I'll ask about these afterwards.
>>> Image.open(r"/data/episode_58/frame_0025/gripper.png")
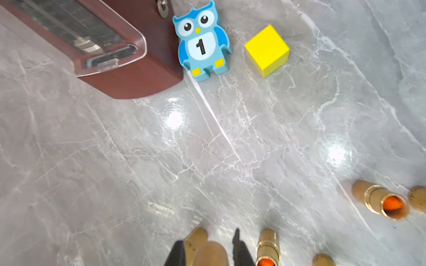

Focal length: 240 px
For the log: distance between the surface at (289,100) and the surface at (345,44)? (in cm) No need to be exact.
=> 7 cm
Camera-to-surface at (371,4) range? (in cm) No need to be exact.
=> 22 cm
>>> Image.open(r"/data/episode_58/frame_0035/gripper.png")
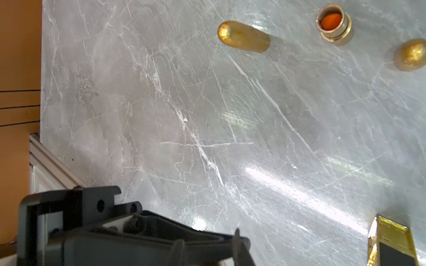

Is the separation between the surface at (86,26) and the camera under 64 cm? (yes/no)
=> Yes
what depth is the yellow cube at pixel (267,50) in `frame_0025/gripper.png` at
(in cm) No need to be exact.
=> 21 cm
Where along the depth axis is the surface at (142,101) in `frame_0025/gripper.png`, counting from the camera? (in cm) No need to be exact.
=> 27 cm
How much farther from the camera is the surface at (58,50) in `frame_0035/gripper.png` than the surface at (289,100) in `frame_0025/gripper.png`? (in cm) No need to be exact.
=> 21 cm
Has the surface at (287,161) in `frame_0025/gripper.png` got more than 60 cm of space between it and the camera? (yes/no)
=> No
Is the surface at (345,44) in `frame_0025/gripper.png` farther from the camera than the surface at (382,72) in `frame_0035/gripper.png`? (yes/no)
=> Yes
